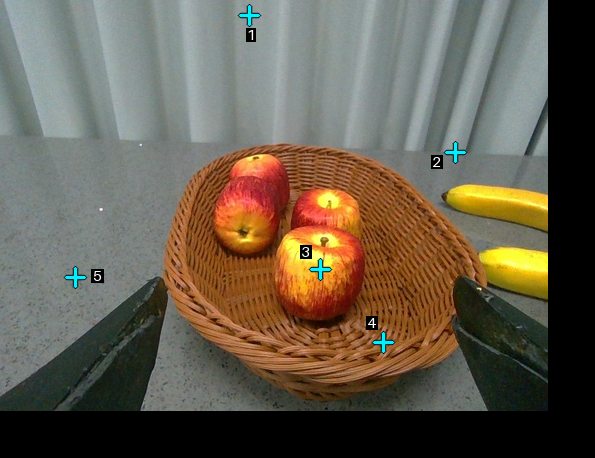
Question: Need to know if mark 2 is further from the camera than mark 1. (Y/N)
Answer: Y.

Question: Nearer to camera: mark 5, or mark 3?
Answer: Mark 3.

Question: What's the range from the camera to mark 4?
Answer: 25.3 centimetres.

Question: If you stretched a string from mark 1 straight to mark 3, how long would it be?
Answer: 51.6 centimetres.

